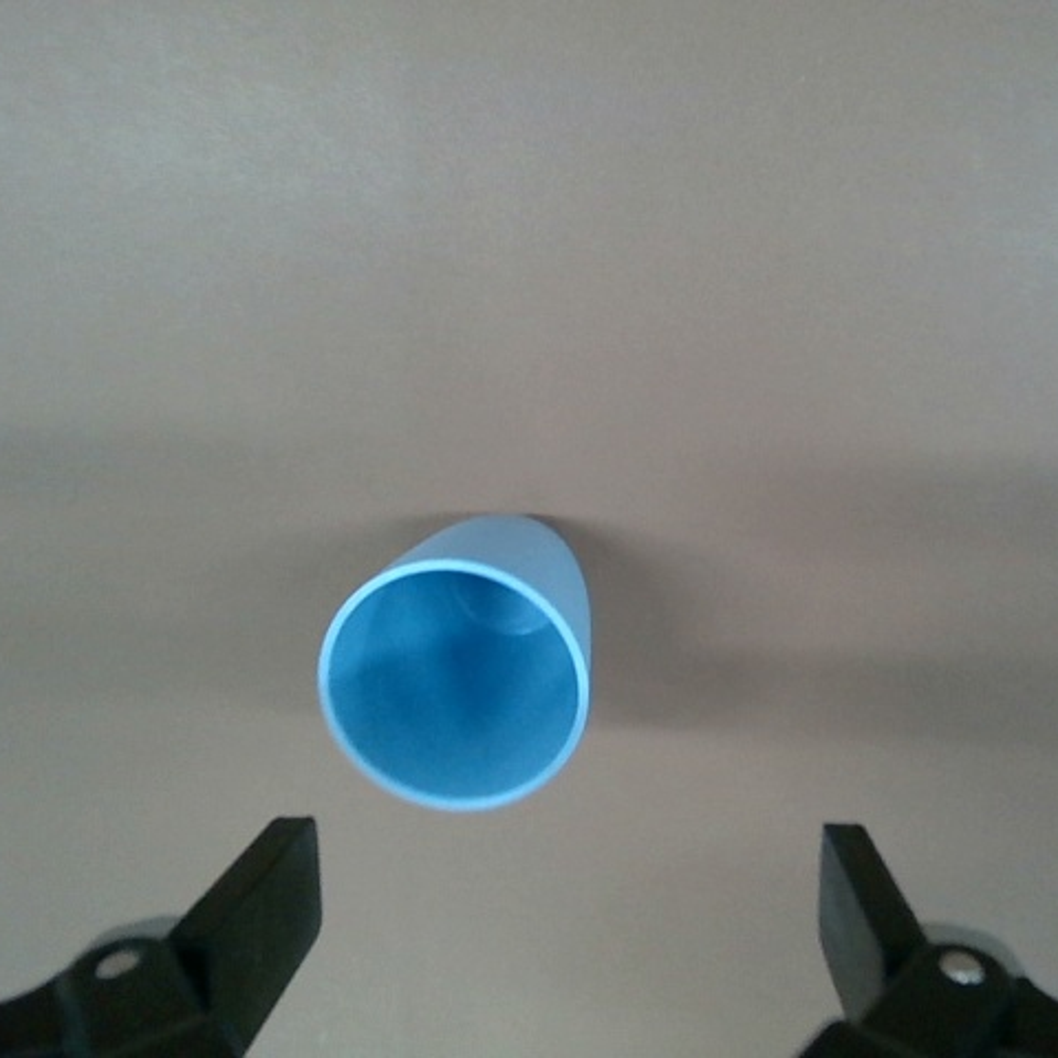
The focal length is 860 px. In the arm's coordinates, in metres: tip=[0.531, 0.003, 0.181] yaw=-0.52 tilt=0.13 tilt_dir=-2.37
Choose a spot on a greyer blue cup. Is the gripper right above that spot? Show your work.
Greyer blue cup: at (455, 660)
Spot straight below the gripper: (617, 574)
Offset right in the picture ≈ -0.060 m
Offset up in the picture ≈ -0.025 m
Picture right, in the arm's axes = (cos(yaw), sin(yaw)) = (cos(-0.52), sin(-0.52)) = (0.868, -0.497)
Picture up, in the arm's axes = (-sin(yaw), cos(yaw)) = (0.497, 0.868)
Move = offset right × picture right + offset up × picture up = -0.060 × (0.868, -0.497) + (-0.025) × (0.497, 0.868) = (-0.065, 0.008) m
New position = tip + move = (0.531, 0.003) + (-0.065, 0.008) = (0.466, 0.011) m
Length of the move = √((-0.065)² + 0.008²) = 0.065 m
Lined up (within 0.02 m)? 0.065 ≥ 0.02, so no
